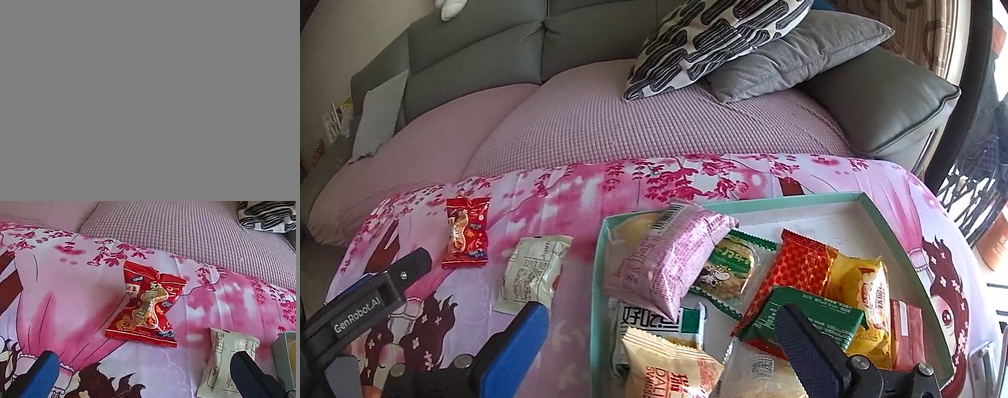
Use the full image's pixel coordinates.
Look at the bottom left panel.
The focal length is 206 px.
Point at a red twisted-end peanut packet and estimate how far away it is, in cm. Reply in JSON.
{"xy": [148, 308], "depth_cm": 19.7}
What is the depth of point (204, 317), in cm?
24.3
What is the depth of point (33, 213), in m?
0.391
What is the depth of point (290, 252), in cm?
39.0
